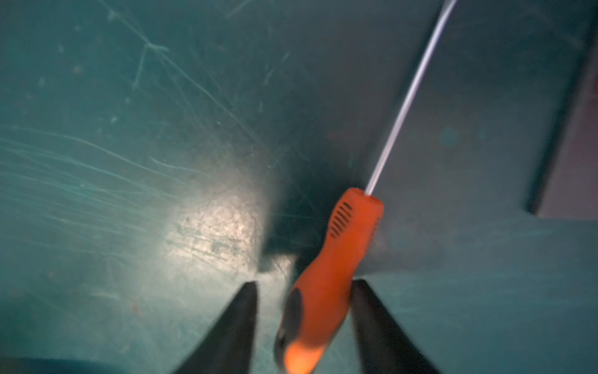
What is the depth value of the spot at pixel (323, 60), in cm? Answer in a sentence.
In this image, the depth of the spot at pixel (323, 60) is roughly 8.1 cm.
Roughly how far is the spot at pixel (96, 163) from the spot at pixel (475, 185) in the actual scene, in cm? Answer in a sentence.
As the crow flies, the spot at pixel (96, 163) to the spot at pixel (475, 185) is 17.0 cm.
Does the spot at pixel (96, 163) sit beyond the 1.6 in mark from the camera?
yes
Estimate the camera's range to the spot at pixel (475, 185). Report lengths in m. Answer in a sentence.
From the viewpoint of this photo, the spot at pixel (475, 185) is 0.095 m away.
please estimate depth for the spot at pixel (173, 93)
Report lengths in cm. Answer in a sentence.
The depth of the spot at pixel (173, 93) is 8.5 cm.
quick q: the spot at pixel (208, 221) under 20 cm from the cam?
yes
